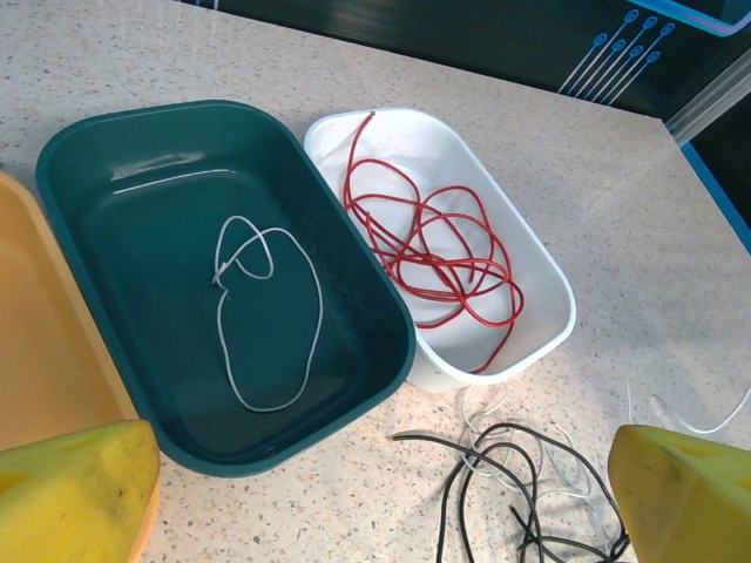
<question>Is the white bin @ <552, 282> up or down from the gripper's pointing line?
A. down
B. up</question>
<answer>A</answer>
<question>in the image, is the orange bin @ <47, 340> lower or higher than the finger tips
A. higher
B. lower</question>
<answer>A</answer>
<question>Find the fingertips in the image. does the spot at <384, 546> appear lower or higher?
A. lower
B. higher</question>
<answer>A</answer>
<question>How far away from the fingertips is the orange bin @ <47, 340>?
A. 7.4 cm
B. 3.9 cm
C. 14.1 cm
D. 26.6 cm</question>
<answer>D</answer>
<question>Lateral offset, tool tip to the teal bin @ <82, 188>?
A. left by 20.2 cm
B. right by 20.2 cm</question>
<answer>A</answer>
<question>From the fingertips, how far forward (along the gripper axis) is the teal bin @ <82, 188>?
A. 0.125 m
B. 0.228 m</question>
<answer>B</answer>
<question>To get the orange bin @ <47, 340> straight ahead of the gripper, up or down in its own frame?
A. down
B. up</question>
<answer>A</answer>
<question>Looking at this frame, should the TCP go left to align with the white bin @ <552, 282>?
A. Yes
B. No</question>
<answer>B</answer>
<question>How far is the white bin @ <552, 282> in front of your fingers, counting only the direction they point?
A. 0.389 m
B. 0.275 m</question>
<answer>B</answer>
